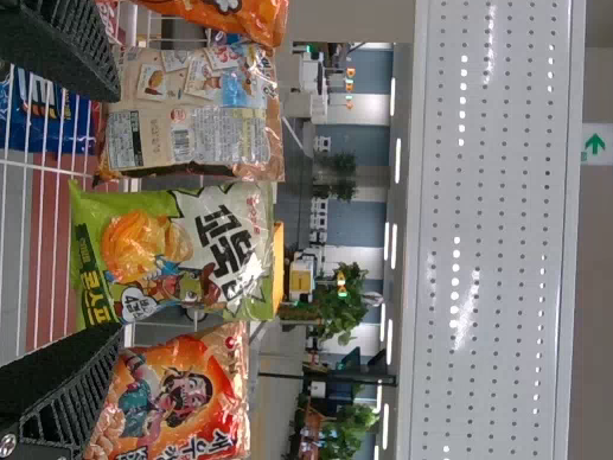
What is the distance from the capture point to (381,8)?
200.8 cm

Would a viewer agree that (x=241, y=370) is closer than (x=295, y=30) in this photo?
Yes

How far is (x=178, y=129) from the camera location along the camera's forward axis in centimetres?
48.7

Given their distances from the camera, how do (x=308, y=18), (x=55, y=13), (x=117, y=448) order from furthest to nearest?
(x=308, y=18) → (x=117, y=448) → (x=55, y=13)

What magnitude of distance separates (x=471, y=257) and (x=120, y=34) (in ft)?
1.603

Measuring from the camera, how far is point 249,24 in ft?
1.669

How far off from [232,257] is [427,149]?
0.822 feet

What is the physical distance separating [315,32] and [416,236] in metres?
2.013

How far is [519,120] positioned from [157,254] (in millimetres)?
426

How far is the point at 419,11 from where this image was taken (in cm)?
52.7

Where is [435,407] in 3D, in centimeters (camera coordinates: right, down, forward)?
(14.8, 20.3, 54.3)

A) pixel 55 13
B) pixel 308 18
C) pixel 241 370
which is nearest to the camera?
pixel 55 13

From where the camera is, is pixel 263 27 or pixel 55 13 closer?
pixel 55 13

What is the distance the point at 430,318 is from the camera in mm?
538

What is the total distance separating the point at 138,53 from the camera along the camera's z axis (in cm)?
49.3

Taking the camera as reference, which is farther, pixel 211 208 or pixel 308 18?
pixel 308 18

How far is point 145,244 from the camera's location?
0.476 metres

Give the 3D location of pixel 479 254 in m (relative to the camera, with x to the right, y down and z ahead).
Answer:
(0.197, 0.027, 0.533)

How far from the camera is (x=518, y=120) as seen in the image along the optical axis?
0.526 m

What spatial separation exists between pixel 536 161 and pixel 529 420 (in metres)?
0.295

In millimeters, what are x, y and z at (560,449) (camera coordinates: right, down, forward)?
(287, 250, 536)

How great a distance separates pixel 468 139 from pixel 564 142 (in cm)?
10.9

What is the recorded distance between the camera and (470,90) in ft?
1.726
